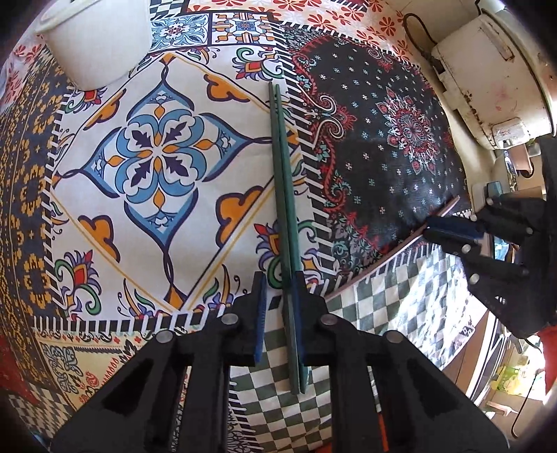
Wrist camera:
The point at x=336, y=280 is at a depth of 14 centimeters.
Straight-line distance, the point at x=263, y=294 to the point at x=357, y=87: 20 centimeters.
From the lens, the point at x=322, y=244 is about 14 centimeters away.
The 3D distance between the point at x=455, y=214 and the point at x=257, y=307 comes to 26 centimeters.
